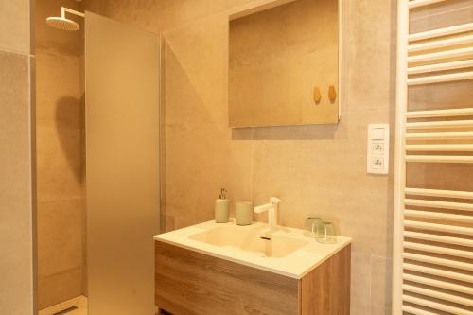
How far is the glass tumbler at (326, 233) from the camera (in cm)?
129.2
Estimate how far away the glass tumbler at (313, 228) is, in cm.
132.2
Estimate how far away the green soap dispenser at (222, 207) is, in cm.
160.8
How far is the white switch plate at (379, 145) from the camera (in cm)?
121.7
